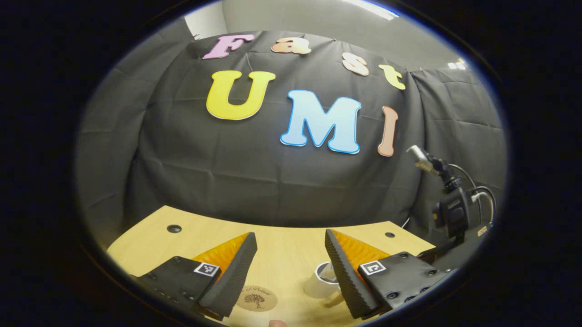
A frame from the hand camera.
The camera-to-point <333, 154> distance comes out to 72.2 cm.
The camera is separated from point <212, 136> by 65.0 cm.
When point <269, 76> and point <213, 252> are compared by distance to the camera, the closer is point <213, 252>.
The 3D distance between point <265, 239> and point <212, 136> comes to 60.0 cm.
